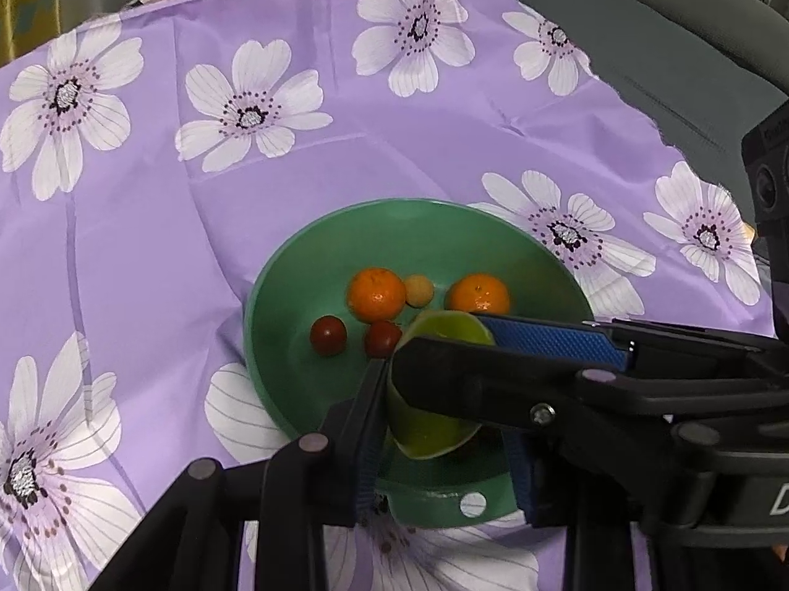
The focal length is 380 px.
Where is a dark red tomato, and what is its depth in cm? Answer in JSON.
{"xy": [329, 334], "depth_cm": 24.6}
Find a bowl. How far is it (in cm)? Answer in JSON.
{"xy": [446, 242], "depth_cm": 29.1}
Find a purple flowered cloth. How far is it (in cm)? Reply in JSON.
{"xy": [133, 167], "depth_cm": 34.2}
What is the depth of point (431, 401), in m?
0.084
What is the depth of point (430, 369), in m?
0.084
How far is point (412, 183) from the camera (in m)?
0.416
